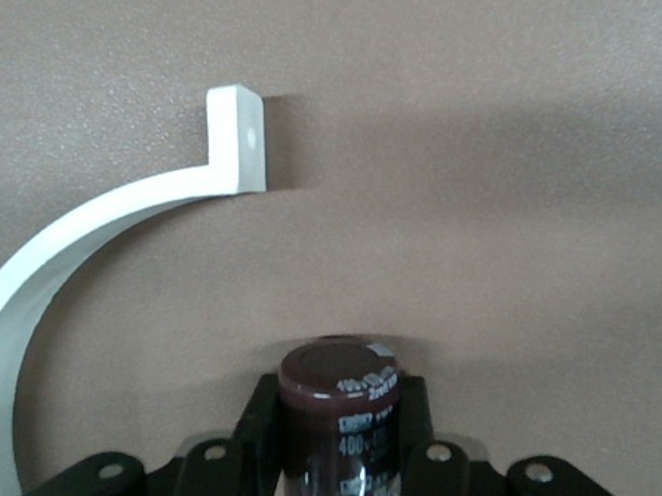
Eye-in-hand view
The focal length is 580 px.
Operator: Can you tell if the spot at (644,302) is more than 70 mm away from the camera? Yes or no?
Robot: yes
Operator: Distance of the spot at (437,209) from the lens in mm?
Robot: 154 mm
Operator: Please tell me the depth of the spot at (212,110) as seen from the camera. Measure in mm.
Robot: 131 mm
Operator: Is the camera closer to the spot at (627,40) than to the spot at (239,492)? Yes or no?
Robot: no
